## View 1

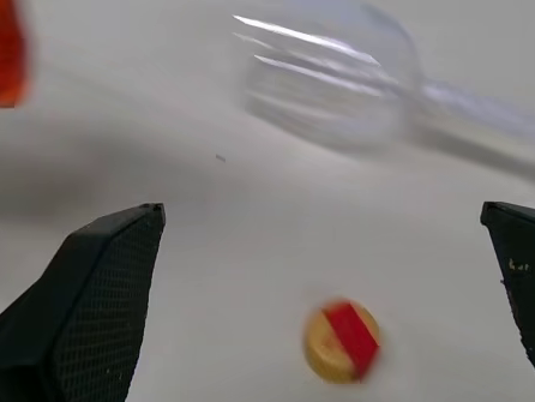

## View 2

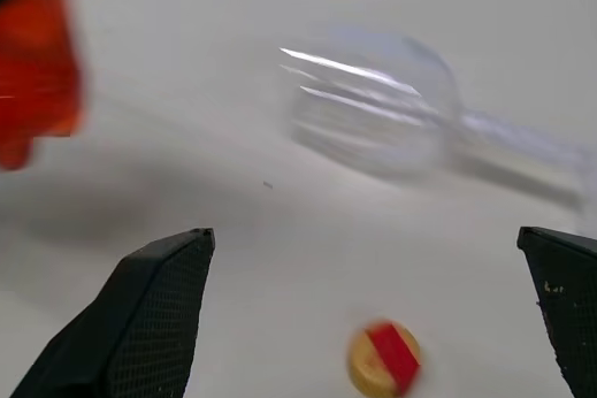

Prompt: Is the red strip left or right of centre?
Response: Right

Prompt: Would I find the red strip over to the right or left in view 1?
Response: Right

